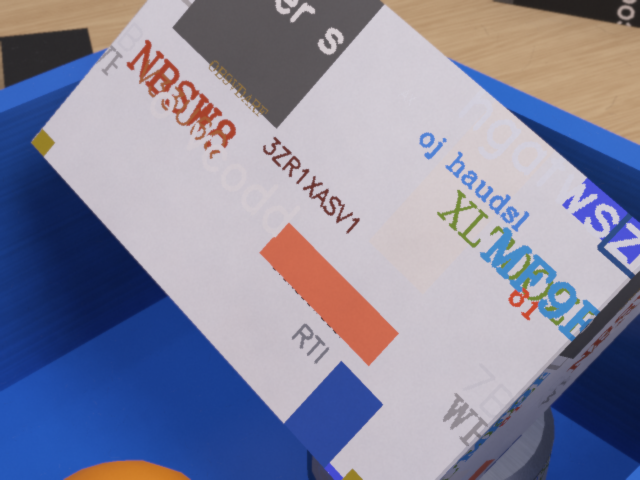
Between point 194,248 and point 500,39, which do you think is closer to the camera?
point 194,248

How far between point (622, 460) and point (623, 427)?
0.013 m

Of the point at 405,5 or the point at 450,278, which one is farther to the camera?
the point at 405,5

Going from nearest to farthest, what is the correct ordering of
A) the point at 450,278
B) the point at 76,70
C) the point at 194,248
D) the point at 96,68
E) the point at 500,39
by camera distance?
the point at 450,278 → the point at 194,248 → the point at 96,68 → the point at 76,70 → the point at 500,39

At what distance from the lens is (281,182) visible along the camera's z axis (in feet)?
1.032

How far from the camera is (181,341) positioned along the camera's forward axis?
0.454 meters

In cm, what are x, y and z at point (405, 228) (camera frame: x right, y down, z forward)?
(2.3, -0.3, 29.9)

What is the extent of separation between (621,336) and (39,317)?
0.218 metres

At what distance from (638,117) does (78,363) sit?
338 millimetres

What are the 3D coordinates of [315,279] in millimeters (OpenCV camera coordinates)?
(-1, 11, 307)

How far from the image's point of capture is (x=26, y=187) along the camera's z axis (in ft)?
1.289

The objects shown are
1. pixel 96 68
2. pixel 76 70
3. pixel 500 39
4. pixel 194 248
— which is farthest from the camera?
pixel 500 39

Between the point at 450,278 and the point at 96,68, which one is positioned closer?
the point at 450,278

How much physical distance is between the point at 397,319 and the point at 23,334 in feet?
0.612

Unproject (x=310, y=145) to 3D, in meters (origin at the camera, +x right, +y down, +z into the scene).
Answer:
(-0.003, -0.027, 0.313)

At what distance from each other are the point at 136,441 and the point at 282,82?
16.2 centimetres

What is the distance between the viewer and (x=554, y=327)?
281 mm

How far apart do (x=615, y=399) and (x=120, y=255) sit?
19.9 centimetres

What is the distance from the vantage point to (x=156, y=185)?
32.9cm

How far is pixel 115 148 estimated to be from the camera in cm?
33.6

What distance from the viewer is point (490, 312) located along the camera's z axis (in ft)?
0.943

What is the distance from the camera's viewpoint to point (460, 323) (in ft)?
0.951

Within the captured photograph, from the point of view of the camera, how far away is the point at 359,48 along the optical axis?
311mm
